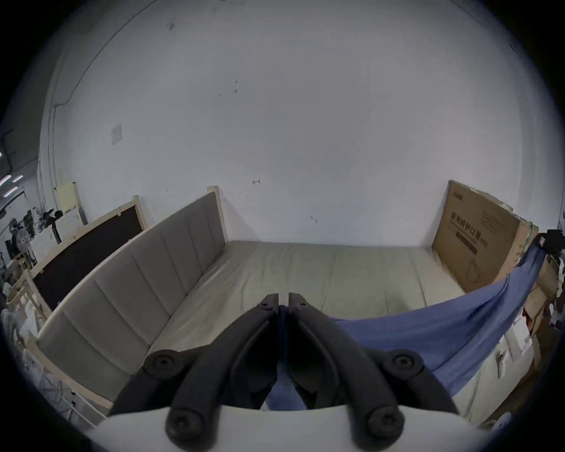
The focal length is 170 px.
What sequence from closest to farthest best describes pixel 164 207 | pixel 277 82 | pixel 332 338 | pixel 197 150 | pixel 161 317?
pixel 332 338 < pixel 161 317 < pixel 277 82 < pixel 197 150 < pixel 164 207

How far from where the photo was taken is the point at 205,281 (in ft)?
2.477

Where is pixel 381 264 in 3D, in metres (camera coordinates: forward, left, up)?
(0.805, -0.545, -0.206)

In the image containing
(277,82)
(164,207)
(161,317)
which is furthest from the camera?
(164,207)

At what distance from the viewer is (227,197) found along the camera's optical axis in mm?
995

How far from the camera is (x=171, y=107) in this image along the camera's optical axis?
2.481 ft

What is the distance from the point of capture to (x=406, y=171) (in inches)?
29.34

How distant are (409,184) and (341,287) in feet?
2.304

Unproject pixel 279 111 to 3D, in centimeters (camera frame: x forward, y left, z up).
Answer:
(73.0, 1.7, 59.5)

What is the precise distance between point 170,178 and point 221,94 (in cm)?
67.4

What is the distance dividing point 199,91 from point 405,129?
1.196 meters

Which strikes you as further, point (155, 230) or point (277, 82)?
point (277, 82)

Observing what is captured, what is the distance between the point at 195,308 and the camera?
0.601m

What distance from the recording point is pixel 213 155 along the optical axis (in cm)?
88.8

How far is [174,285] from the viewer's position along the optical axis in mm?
590

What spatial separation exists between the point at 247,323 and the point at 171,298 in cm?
71.4

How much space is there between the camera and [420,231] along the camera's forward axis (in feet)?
2.874

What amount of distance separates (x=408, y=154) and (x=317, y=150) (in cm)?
52.3

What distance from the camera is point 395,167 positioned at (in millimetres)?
754

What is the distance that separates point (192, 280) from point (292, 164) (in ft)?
2.577

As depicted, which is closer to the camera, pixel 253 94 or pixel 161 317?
pixel 161 317

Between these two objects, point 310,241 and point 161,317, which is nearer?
point 161,317

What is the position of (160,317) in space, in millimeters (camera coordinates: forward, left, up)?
(486, 490, -365)
